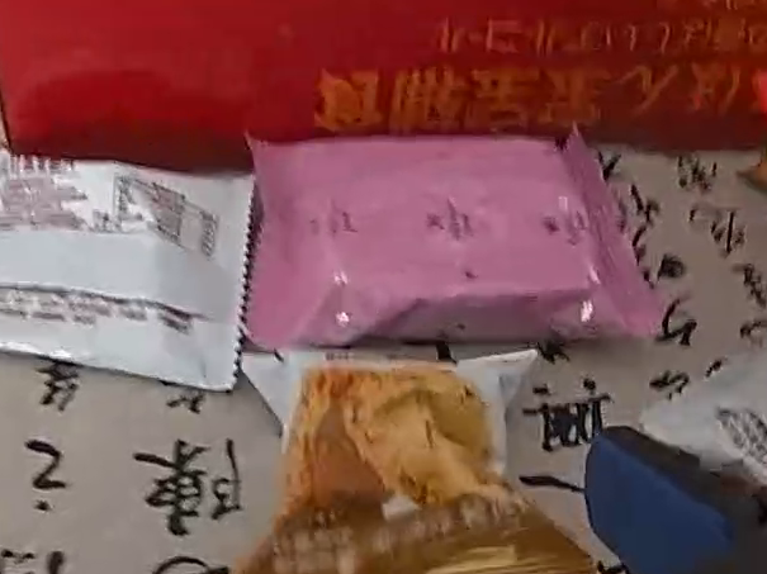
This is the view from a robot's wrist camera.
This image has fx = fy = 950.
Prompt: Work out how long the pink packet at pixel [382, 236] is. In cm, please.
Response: Maybe 8.9 cm.

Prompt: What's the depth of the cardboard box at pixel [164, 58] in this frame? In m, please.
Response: 0.242 m or so.

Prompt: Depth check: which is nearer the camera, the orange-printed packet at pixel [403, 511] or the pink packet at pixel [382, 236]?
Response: The closer one is the orange-printed packet.

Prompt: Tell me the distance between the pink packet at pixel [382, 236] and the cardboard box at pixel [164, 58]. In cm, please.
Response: Roughly 7.3 cm in a straight line.

